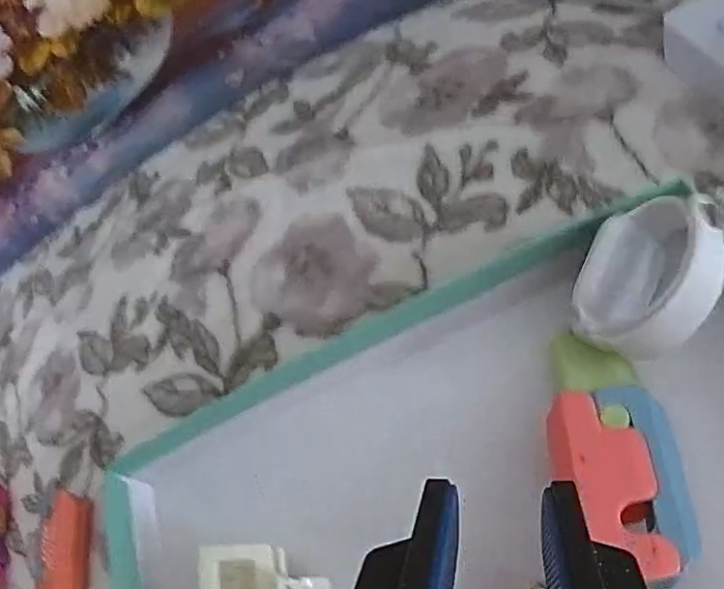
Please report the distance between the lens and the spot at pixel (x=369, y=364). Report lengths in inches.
about 9.8 inches
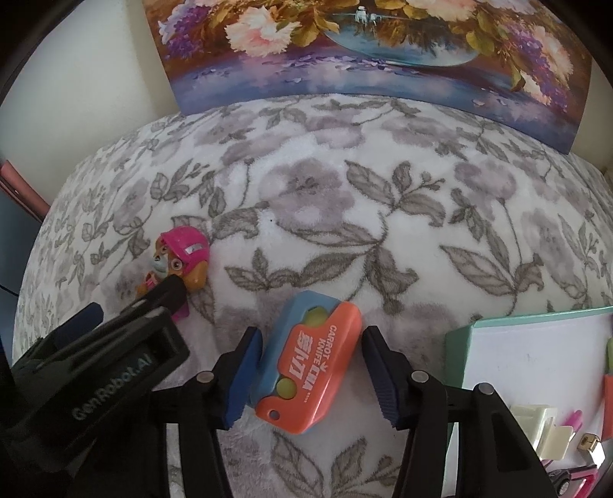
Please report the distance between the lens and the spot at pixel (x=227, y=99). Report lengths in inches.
about 9.5 inches
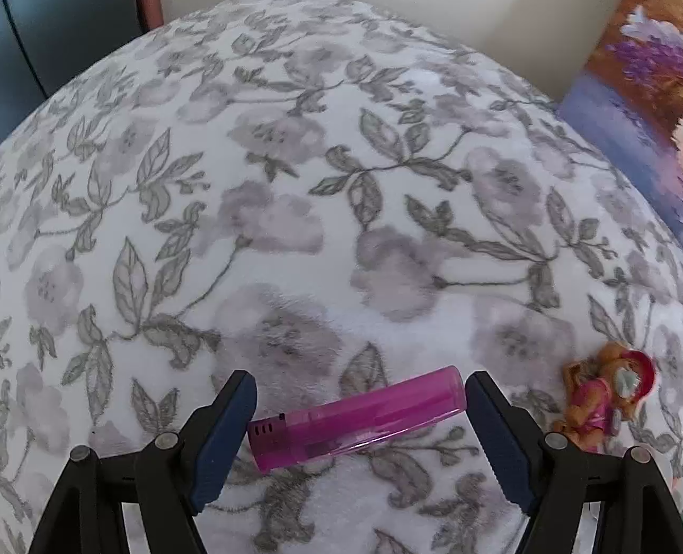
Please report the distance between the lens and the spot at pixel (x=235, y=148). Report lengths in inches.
about 8.1 inches
